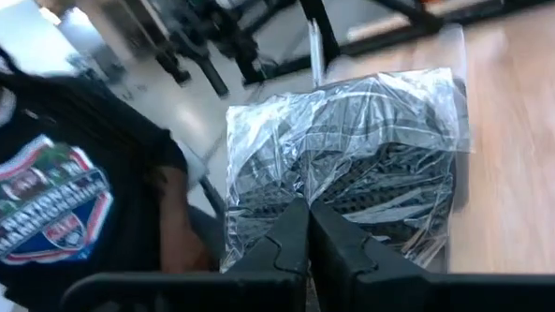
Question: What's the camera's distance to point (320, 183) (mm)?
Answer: 108mm

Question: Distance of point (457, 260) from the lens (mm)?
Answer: 278mm

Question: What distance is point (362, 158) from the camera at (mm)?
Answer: 111mm

